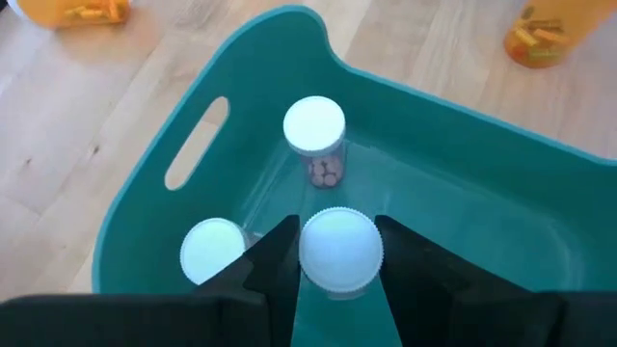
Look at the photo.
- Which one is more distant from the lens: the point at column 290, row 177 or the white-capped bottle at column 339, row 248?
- The point at column 290, row 177 sits farther back.
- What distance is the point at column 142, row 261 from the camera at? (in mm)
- I'd estimate 119 millimeters.
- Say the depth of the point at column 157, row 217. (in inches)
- Depth: 5.0 inches.
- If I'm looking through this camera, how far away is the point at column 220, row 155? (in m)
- The point at column 220, row 155 sits about 0.155 meters away.
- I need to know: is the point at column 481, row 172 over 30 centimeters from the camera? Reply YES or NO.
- NO
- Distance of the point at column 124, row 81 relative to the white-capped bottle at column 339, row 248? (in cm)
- 22.2 centimeters or so.
